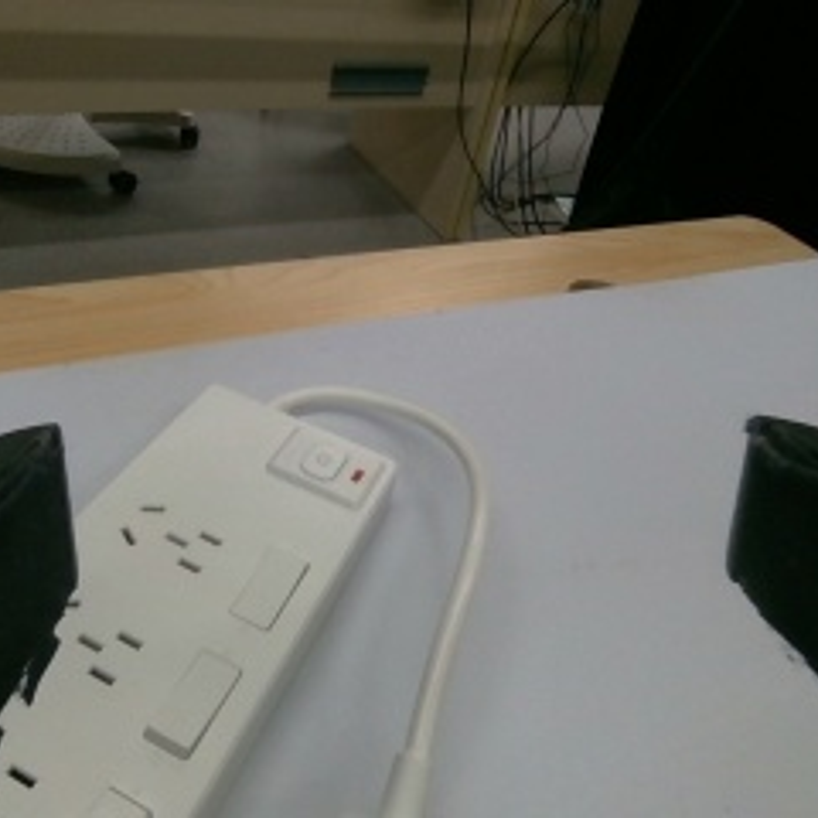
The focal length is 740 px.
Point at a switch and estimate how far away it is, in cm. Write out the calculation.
Pixel: (182, 724)
Edges: (165, 747), (220, 657)
Span in pixels = sqrt((220 - 165)^2 + (747 - 657)^2) = 105 px
Physical span: about 2.8 cm
Depth = focal length * physical span / span in pixels = 740 * 2.8 / 105 = 19.7 cm
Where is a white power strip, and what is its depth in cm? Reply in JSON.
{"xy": [230, 519], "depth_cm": 25.3}
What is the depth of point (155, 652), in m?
0.21
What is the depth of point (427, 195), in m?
1.88
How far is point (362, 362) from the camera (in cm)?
37.1
